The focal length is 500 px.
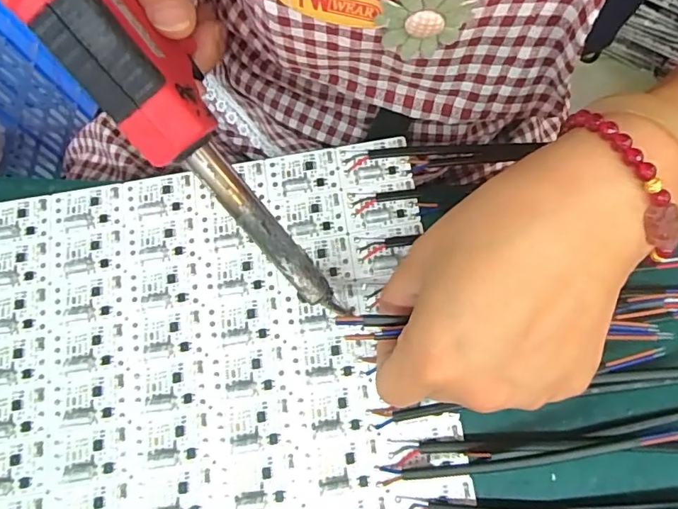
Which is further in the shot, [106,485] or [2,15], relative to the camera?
[2,15]

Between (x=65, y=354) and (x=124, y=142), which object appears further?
(x=124, y=142)

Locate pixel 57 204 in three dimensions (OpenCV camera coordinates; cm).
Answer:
(-15.5, -2.8, 29.3)

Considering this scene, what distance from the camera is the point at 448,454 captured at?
0.783 feet

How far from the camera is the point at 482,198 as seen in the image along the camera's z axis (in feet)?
0.582

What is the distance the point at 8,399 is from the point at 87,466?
55 millimetres

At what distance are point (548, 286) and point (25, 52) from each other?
3.177 feet

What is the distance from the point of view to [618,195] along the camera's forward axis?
0.159m

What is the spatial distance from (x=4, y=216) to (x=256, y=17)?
6.97 inches

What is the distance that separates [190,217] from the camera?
11.15 inches

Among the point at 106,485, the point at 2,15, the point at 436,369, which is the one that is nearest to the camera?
the point at 436,369

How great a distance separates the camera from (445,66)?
0.225 m

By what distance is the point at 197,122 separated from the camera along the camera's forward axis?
0.202 meters

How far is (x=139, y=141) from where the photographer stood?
0.660ft

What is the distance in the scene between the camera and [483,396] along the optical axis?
17.3 cm

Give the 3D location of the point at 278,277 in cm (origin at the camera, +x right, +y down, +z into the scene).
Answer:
(-3.1, 1.2, 26.9)

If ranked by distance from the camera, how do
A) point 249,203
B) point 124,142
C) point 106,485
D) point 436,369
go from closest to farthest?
point 436,369, point 249,203, point 106,485, point 124,142

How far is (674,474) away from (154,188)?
0.992 feet

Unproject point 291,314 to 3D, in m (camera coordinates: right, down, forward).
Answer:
(-0.023, 0.030, 0.264)

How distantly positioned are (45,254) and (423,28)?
0.755ft

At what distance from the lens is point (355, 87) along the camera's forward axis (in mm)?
259

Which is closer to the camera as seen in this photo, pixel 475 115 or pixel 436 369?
pixel 436 369

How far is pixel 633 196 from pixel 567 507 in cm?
15.3
